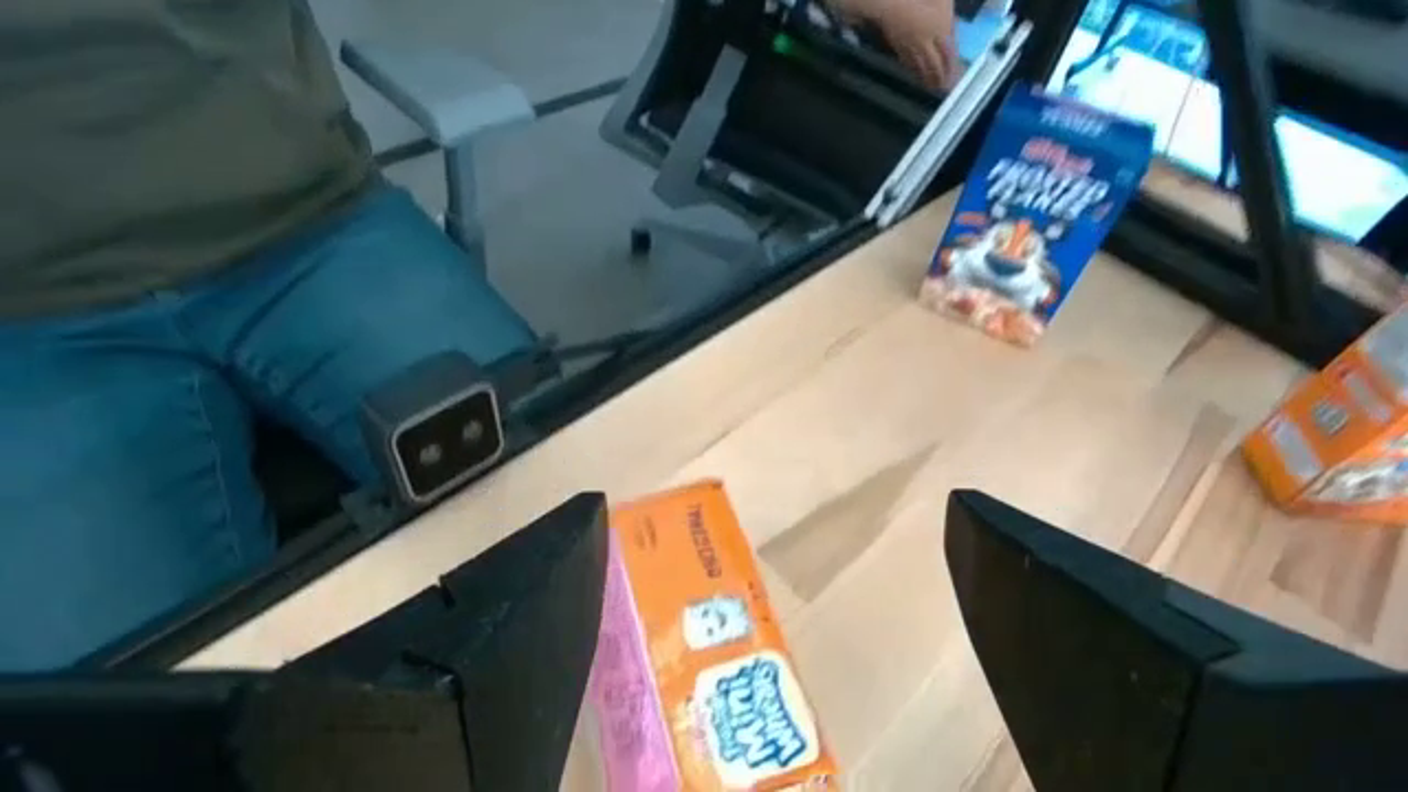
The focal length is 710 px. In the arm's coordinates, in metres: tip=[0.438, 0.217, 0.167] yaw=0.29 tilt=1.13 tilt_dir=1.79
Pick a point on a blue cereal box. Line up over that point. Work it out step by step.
Blue cereal box: at (1063, 157)
Going straight down, the gripper lands at: (732, 652)
Error right in the picture ≈ 0.165 m
Error up in the picture ≈ 0.255 m
Picture right, in the arm's axes = (cos(yaw), sin(yaw)) = (cos(0.29), sin(0.29)) = (0.958, 0.286)
Picture up, in the arm's axes = (-sin(yaw), cos(yaw)) = (-0.286, 0.958)
Move = error right × picture right + error up × picture up = 0.165 × (0.958, 0.286) + 0.255 × (-0.286, 0.958) = (0.085, 0.291) m
Goal = tip + move = (0.438, 0.217) + (0.085, 0.291) = (0.523, 0.508) m
Length of the move = √(0.085² + 0.291²) = 0.303 m
Lined up to begin with (within 0.02 m)? 0.303 ≥ 0.02, so no
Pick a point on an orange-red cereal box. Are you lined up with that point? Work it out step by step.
Orange-red cereal box: at (707, 718)
Going straight down, the gripper lands at: (732, 652)
Error right in the picture ≈ -0.005 m
Error up in the picture ≈ -0.013 m
Picture right, in the arm's axes = (cos(yaw), sin(yaw)) = (cos(0.29), sin(0.29)) = (0.958, 0.286)
Picture up, in the arm's axes = (-sin(yaw), cos(yaw)) = (-0.286, 0.958)
Move = error right × picture right + error up × picture up = -0.005 × (0.958, 0.286) + (-0.013) × (-0.286, 0.958) = (-0.001, -0.014) m
Goal = tip + move = (0.438, 0.217) + (-0.001, -0.014) = (0.437, 0.203) m
Length of the move = √((-0.001)² + (-0.014)²) = 0.014 m
Lined up (within 0.02 m)? 0.014 < 0.02, so yes
